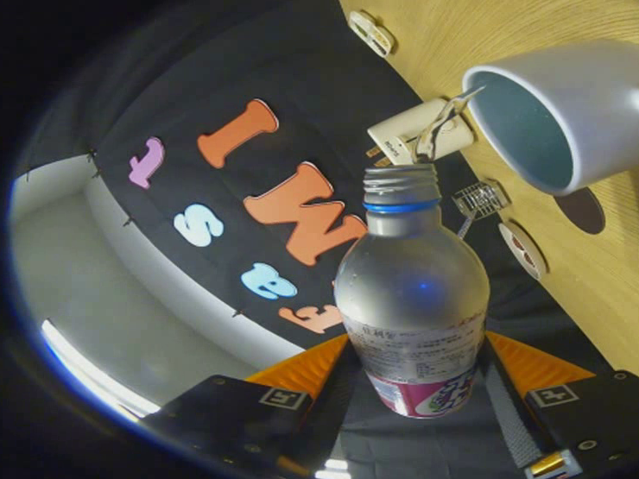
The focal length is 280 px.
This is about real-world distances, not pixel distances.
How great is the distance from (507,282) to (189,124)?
4.935ft

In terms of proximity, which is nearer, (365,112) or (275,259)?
(365,112)

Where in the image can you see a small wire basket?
(481, 198)

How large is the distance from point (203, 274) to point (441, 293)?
4.210ft

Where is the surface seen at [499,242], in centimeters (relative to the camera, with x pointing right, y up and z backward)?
(70.3, -1.7, -95.4)

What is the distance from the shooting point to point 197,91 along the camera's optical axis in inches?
27.87

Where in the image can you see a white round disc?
[524, 250]

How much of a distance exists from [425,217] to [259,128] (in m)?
0.807

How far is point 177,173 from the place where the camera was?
887mm

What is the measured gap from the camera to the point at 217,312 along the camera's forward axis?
1.643 metres

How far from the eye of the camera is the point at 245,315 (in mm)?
1424

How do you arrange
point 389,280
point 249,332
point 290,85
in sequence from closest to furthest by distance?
point 389,280 → point 290,85 → point 249,332

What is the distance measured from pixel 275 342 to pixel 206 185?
131.2 centimetres

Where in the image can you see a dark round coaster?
(583, 211)

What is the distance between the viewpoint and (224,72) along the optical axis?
2.199ft

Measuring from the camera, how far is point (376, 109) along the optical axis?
70.8 centimetres

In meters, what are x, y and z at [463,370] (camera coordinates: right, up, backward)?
(0.060, -0.070, -0.103)

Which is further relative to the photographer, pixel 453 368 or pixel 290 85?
pixel 290 85

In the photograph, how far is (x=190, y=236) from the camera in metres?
1.062

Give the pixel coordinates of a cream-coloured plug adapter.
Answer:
(412, 135)

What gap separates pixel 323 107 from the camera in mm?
723

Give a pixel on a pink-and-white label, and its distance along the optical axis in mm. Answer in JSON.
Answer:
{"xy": [423, 392], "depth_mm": 107}
